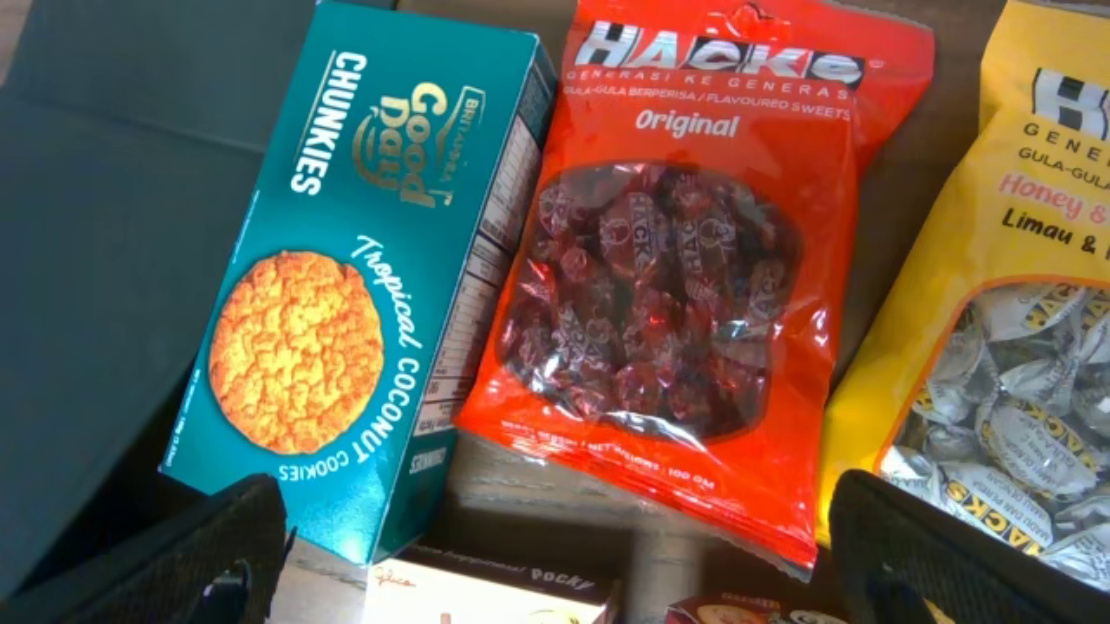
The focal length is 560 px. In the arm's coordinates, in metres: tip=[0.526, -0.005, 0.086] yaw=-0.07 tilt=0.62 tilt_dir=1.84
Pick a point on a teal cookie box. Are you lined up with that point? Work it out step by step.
Teal cookie box: pixel (363, 276)
Where the gripper would land, going straight down: (605, 468)
Gap right in the image: about -0.068 m
Gap up in the image: about 0.054 m
Image right, in the arm's axes = (cos(yaw), sin(yaw)) = (cos(-0.07), sin(-0.07)) = (0.998, -0.070)
Image up, in the arm's axes = (-sin(yaw), cos(yaw)) = (0.070, 0.998)
Move = gap right * image right + gap up * image up = -0.068 * (0.998, -0.070) + 0.054 * (0.070, 0.998) = (-0.064, 0.059) m
Target = tip + move = (0.526, -0.005) + (-0.064, 0.059) = (0.462, 0.054) m
Distance to move = sqrt((-0.064)^2 + 0.059^2) = 0.087 m
Lined up (within 0.02 m)? 0.087 >= 0.02, so no
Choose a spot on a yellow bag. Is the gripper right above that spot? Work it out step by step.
Yellow bag: pixel (1005, 347)
Where the gripper would land, going straight down: (605, 468)
Gap right in the image: about 0.100 m
Gap up in the image: about 0.032 m
Image right, in the arm's axes = (cos(yaw), sin(yaw)) = (cos(-0.07), sin(-0.07)) = (0.998, -0.070)
Image up, in the arm's axes = (-sin(yaw), cos(yaw)) = (0.070, 0.998)
Move = gap right * image right + gap up * image up = 0.100 * (0.998, -0.070) + 0.032 * (0.070, 0.998) = (0.102, 0.025) m
Target = tip + move = (0.526, -0.005) + (0.102, 0.025) = (0.628, 0.020) m
Distance to move = sqrt(0.102^2 + 0.025^2) = 0.105 m
Lined up (within 0.02 m)? 0.105 >= 0.02, so no
